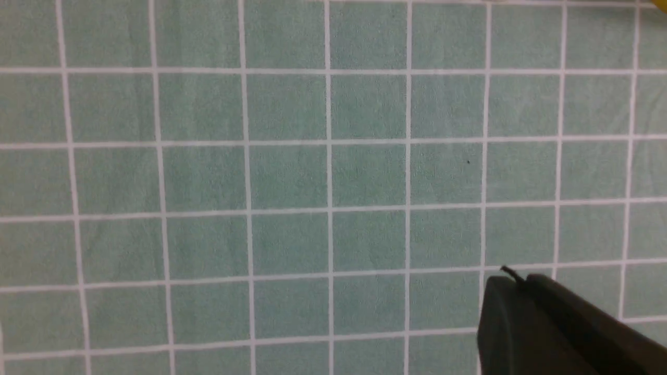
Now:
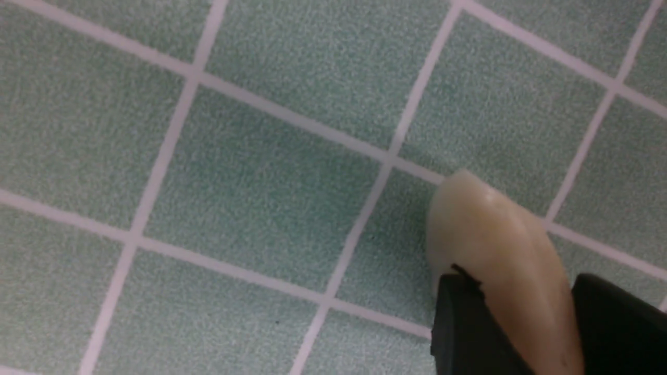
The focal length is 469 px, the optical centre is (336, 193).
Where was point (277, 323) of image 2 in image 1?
[391, 32]
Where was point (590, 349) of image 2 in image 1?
on the gripper
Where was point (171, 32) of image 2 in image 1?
out of view
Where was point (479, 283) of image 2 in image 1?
on the gripper
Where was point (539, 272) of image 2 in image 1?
out of view
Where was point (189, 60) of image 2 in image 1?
out of view
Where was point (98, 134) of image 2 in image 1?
out of view
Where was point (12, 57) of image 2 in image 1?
out of view
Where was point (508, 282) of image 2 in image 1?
out of view
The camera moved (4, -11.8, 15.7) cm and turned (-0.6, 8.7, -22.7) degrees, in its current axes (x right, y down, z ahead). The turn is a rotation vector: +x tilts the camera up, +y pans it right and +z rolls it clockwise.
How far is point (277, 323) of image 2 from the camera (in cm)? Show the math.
In image 1: (391, 32)
Lens distortion: small
Corrected for the turn = (391, 32) rotated by (0.6, -8.7, 22.7) degrees = (379, 49)
Disparity in y = 49 - 323 = -274 px
Pixels from centre = 49 - 193 = -144 px
Depth = (focal length · move down - pixels from centre · move ahead) / disparity = (469 · (-11.8) - (-144) · 15.7) / (-274) = (-5534.2 - (-2260.8)) / (-274) = -3273.4 / (-274) = 11.9 cm
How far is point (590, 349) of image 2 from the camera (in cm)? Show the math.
In image 1: it moves with the camera, so can't triangulate
Estimated depth ≈ 10.2 cm
